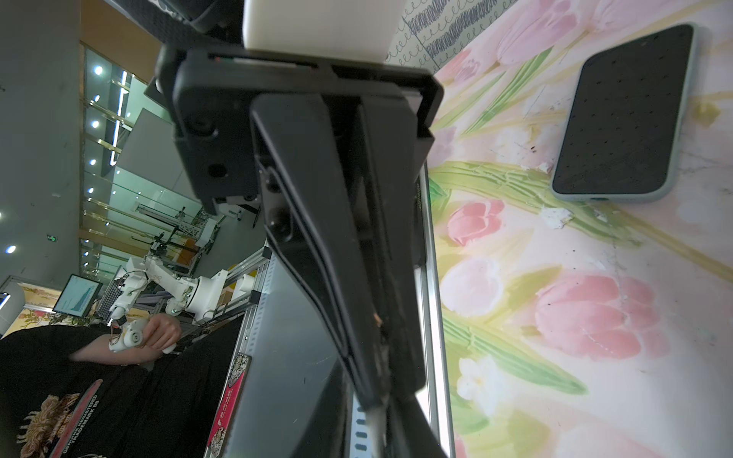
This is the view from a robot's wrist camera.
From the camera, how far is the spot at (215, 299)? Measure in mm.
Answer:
roughly 852 mm
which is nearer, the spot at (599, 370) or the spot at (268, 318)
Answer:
the spot at (599, 370)
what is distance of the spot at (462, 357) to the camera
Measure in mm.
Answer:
roughly 246 mm
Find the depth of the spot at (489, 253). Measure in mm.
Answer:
roughly 268 mm
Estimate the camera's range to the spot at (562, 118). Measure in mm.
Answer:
roughly 269 mm
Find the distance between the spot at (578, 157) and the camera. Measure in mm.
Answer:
roughly 233 mm
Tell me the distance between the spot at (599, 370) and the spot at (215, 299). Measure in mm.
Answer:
roughly 951 mm
